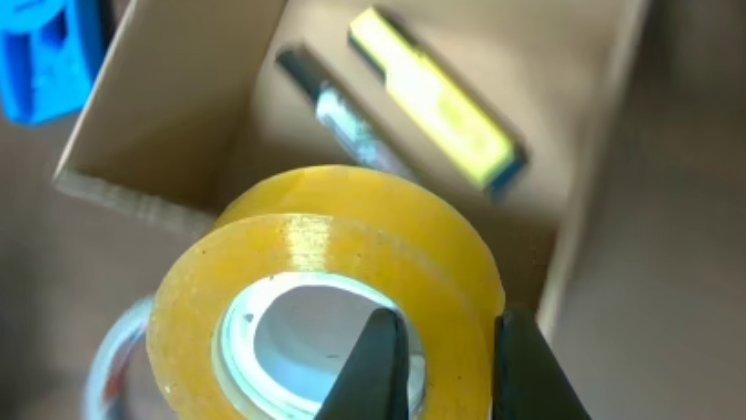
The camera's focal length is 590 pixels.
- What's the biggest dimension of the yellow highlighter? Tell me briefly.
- About 11.7 centimetres.
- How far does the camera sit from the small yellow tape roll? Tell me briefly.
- About 9.1 centimetres from the camera.
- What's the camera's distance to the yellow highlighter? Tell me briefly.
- Roughly 29.1 centimetres.
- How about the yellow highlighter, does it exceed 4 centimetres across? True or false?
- False
